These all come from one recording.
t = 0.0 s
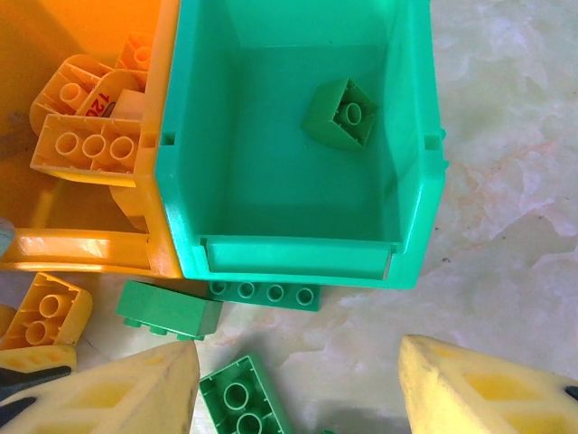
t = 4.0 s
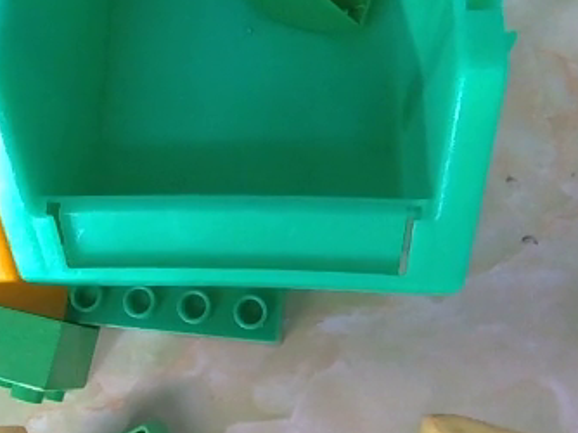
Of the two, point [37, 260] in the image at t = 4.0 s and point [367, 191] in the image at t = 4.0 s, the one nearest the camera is point [37, 260] in the image at t = 4.0 s.
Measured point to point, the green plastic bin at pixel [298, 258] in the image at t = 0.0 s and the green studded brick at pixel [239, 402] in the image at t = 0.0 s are 0.083 meters apart.
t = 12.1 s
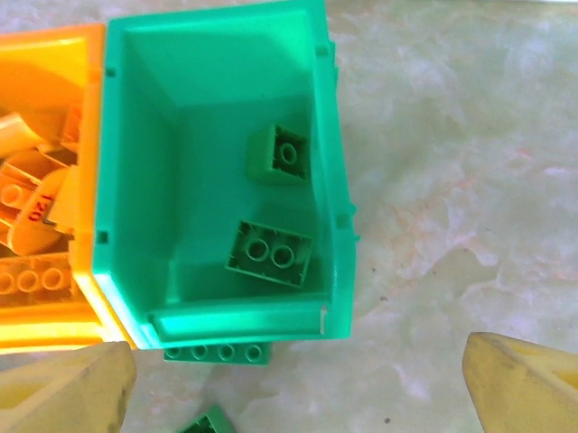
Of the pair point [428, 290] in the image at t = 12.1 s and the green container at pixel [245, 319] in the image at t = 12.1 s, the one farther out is point [428, 290] in the image at t = 12.1 s.
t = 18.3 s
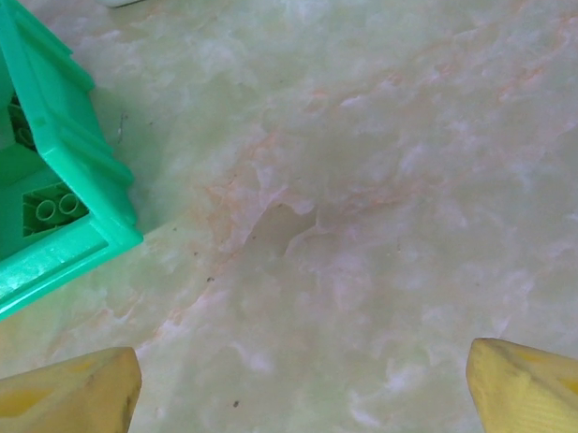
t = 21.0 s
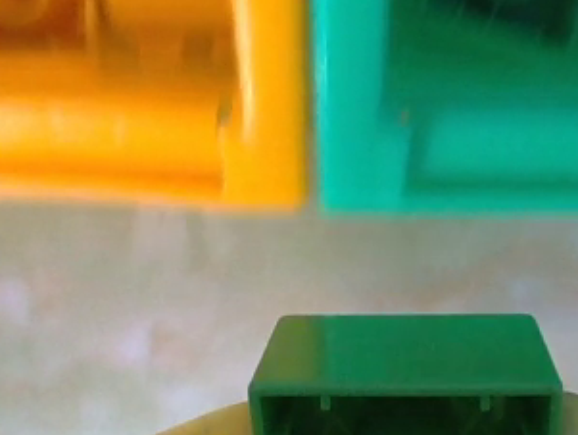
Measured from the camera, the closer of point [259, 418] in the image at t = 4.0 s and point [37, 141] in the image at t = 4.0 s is point [37, 141] in the image at t = 4.0 s.
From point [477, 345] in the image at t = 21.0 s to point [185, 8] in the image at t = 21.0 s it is 0.093 meters.
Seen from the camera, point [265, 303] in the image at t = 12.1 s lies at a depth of 0.186 meters.
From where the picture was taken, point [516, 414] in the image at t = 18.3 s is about 0.073 meters away.
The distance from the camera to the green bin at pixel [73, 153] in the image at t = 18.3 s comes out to 0.187 meters.
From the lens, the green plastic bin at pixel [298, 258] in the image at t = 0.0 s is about 0.174 meters away.
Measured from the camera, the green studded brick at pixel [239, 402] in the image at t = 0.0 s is 0.182 meters away.
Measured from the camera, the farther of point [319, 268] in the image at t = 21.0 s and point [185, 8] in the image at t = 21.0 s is point [319, 268] in the image at t = 21.0 s.
